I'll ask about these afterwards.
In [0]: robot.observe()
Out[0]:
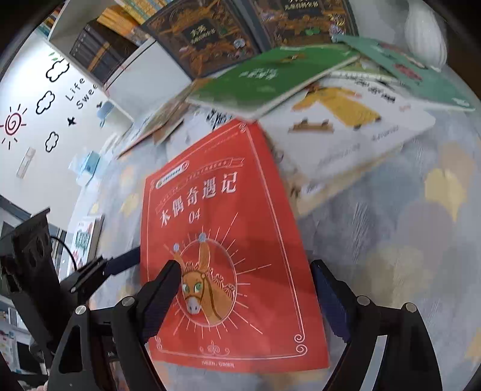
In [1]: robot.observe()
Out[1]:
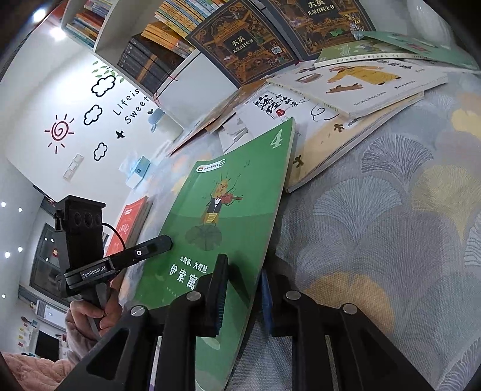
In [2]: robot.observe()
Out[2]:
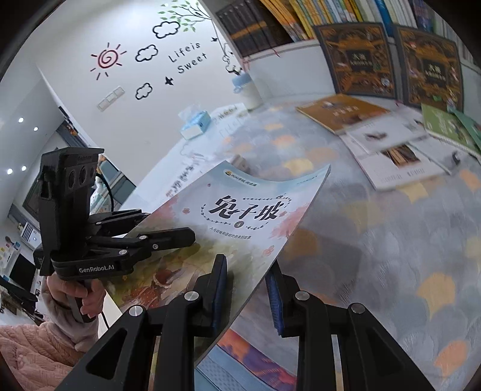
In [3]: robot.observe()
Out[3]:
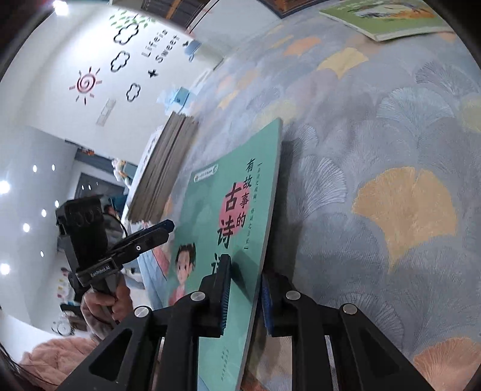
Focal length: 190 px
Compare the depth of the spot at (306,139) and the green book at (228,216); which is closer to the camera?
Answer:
spot at (306,139)
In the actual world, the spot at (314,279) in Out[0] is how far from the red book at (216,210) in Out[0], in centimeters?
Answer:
9.2
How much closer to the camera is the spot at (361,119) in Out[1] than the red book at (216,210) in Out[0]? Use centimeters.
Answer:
4.9
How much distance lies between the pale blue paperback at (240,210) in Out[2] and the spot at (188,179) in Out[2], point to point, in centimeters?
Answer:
23.5
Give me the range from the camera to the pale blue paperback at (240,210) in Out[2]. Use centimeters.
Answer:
19.3
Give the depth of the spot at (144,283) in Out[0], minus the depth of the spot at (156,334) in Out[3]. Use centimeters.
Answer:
10.4
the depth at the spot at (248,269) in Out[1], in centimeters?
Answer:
11.5
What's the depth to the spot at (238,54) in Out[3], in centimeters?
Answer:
33.2
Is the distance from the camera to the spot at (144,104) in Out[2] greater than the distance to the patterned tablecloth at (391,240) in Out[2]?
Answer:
yes
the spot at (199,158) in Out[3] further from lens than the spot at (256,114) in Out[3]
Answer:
yes
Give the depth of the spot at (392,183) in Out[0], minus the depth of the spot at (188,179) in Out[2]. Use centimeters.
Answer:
-27.7
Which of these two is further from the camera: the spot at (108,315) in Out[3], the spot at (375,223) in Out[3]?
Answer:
spot at (108,315) in Out[3]
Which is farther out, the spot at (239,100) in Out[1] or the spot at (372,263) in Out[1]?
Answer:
spot at (239,100) in Out[1]
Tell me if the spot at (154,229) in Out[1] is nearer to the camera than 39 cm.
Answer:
yes
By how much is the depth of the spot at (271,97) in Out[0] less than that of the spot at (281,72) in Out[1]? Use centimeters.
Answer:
19.6
